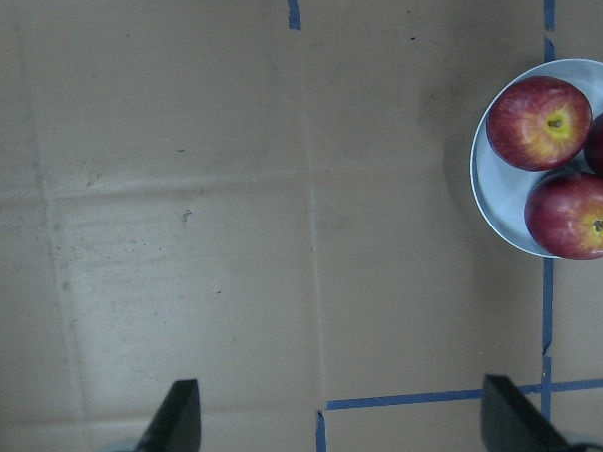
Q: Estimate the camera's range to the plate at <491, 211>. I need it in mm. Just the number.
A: 440
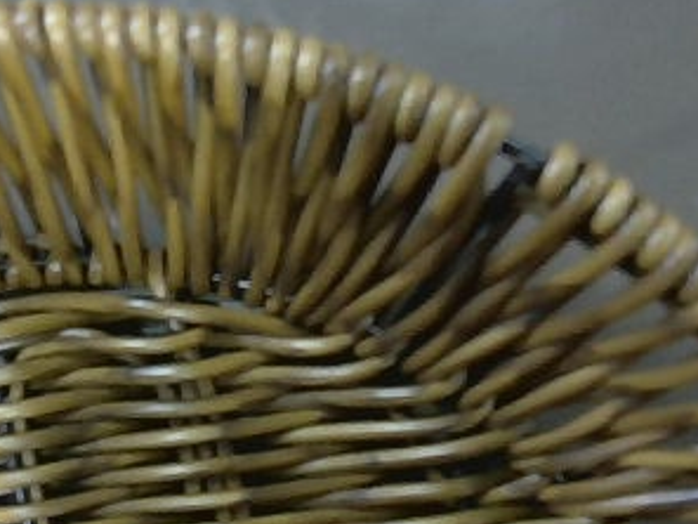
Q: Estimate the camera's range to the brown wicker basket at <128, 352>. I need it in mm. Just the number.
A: 168
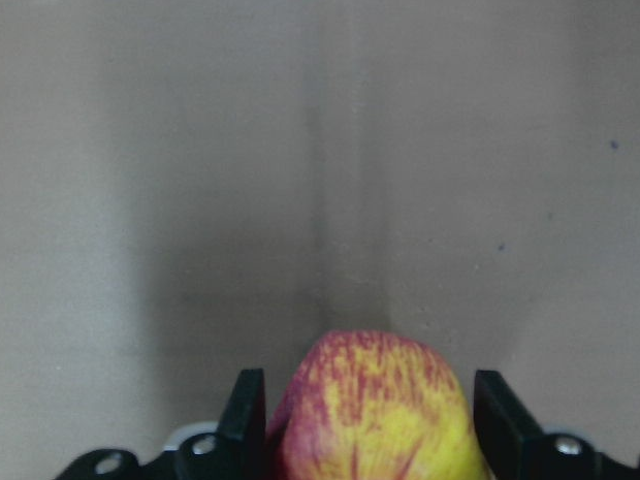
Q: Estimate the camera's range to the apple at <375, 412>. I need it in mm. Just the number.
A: 115
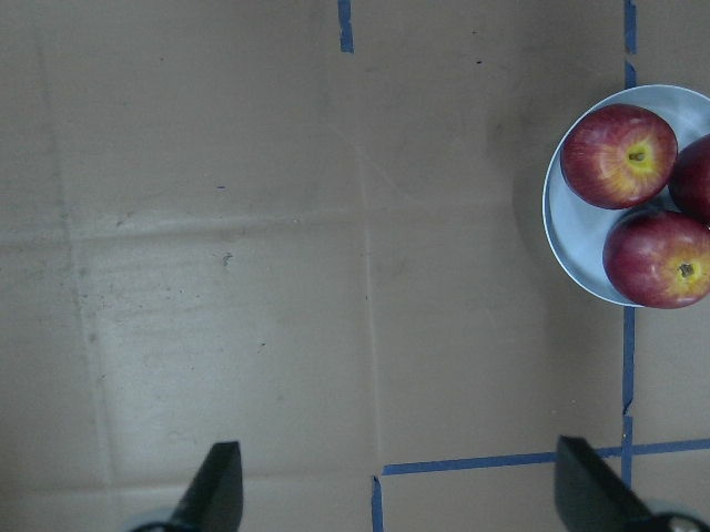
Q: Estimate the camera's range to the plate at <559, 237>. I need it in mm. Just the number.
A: 442
